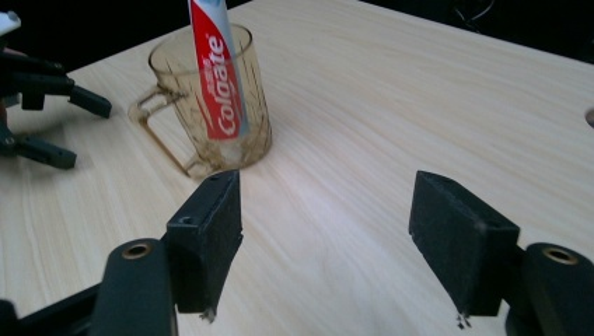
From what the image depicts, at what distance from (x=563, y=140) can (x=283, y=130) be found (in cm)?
24.3

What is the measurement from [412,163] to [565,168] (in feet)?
0.371

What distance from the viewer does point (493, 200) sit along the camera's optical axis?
224 mm

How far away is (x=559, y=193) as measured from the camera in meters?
0.221

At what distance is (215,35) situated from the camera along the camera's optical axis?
0.693ft

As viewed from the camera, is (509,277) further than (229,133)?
No

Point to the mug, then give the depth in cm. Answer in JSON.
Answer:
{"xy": [247, 132], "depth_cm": 25.4}

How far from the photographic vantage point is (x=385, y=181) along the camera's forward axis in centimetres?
24.8

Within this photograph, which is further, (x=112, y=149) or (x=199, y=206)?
(x=112, y=149)

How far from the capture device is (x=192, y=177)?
273mm

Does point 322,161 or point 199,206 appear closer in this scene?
point 199,206

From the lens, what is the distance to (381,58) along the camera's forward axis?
37.4 centimetres

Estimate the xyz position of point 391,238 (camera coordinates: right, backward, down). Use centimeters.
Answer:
(6.7, -21.4, 5.0)

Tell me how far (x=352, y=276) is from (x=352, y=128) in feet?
0.482

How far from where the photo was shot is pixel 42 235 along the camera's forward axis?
9.95 inches

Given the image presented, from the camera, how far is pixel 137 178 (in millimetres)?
283

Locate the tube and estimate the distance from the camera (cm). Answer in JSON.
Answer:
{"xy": [216, 77], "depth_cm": 21.4}

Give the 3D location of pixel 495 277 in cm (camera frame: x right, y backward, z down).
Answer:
(4.6, -7.0, 2.5)

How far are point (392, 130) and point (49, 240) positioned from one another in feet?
1.019
